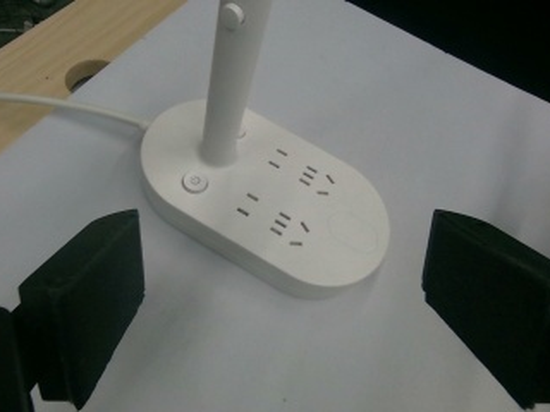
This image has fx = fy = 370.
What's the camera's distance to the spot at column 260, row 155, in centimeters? 25.8 centimeters
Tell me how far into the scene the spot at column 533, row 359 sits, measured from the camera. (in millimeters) 72 millimeters
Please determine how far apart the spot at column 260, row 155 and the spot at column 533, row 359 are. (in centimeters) 20.5 centimeters
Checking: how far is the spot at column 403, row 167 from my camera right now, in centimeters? 32.6 centimeters
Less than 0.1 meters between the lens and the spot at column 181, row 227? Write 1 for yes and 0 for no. 0
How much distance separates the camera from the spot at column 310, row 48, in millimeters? 372 millimeters
